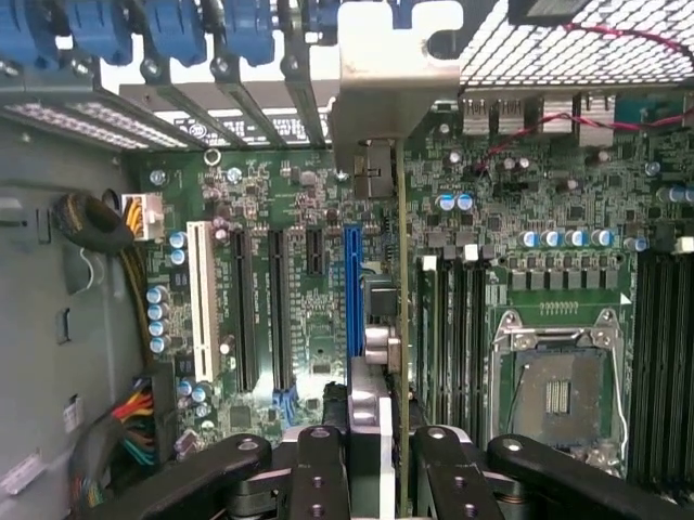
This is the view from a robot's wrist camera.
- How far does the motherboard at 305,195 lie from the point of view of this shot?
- ~233 mm
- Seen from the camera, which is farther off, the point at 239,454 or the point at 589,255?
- The point at 589,255
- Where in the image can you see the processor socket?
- 560,390
